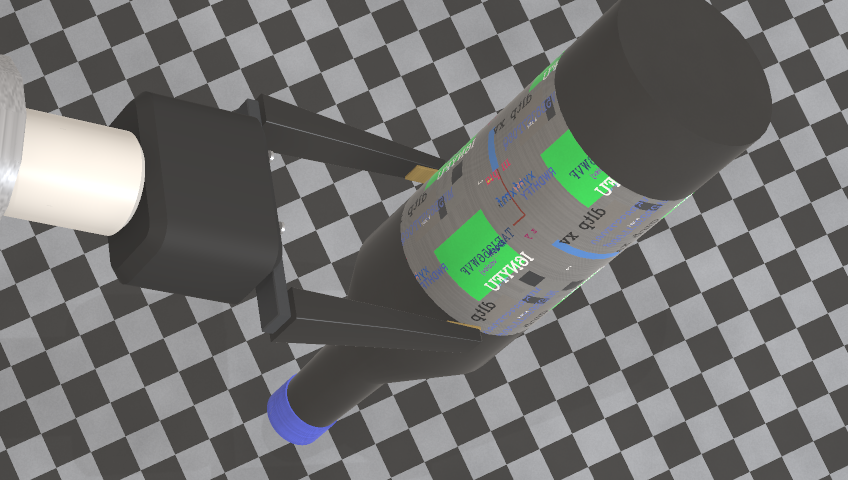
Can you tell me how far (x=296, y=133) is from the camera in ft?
3.01

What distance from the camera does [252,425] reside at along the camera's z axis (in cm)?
106.6

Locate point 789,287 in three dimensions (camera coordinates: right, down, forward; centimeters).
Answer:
(18.2, 2.4, 110.3)

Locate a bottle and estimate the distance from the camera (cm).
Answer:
(546, 195), 86.7 cm

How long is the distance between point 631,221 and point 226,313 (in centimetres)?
27.5

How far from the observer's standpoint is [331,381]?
1.00 metres

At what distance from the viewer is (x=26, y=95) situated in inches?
42.75

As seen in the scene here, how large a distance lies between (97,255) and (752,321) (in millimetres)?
324

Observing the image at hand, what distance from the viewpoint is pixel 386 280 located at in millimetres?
936

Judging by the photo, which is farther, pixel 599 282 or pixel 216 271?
pixel 599 282

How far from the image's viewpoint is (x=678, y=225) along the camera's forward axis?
1104 millimetres

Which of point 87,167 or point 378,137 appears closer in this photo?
point 87,167

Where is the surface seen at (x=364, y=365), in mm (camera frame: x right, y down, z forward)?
(-26, 56, 979)

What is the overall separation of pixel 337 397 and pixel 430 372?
7.1 cm

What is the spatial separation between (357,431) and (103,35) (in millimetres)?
233

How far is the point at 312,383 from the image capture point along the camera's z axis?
101.4cm

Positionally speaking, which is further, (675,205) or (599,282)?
(599,282)

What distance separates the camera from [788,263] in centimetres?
110.5
